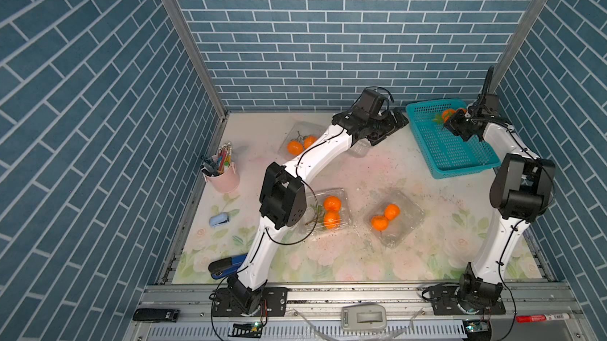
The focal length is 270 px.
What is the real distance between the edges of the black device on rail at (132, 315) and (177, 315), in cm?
11.2
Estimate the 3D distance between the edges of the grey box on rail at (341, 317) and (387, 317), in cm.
11.9
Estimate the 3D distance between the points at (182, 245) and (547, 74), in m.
1.302
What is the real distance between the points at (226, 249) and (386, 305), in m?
0.515
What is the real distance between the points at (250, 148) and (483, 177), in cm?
92.3
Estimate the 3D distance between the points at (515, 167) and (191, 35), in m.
1.086
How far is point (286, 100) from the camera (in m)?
1.226
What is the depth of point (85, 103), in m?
0.589
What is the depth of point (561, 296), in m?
0.789
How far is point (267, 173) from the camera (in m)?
0.567
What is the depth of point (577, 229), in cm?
75.0
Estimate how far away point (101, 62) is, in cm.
63.6
